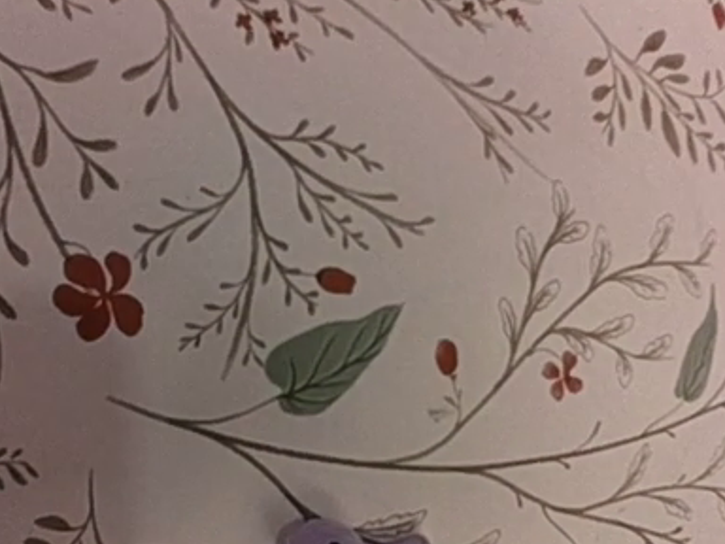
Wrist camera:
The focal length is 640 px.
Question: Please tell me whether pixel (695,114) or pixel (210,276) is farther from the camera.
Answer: Pixel (695,114).

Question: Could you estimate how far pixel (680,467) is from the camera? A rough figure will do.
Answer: 7 inches.

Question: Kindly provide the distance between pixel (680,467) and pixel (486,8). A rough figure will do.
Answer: 5 inches.

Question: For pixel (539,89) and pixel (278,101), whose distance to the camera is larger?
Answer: Pixel (539,89).

